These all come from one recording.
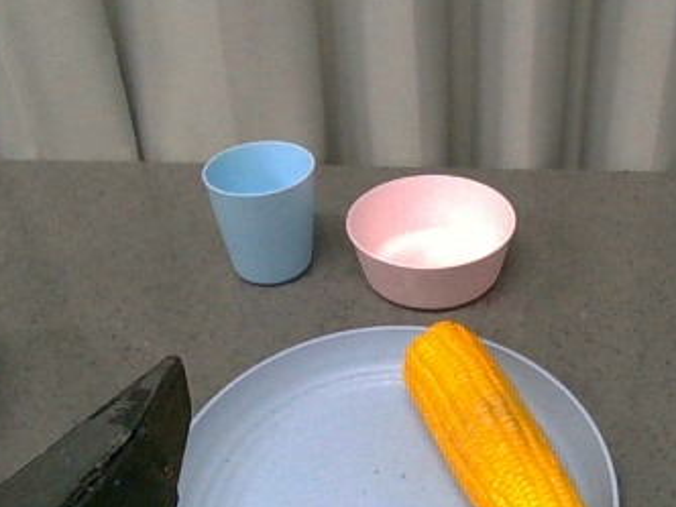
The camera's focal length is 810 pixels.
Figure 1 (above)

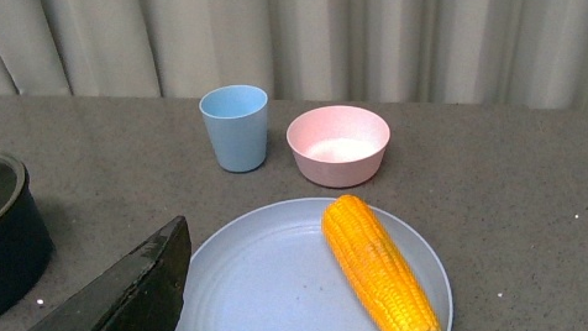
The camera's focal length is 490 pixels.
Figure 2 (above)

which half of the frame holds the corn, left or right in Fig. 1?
right
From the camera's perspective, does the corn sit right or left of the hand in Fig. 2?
right
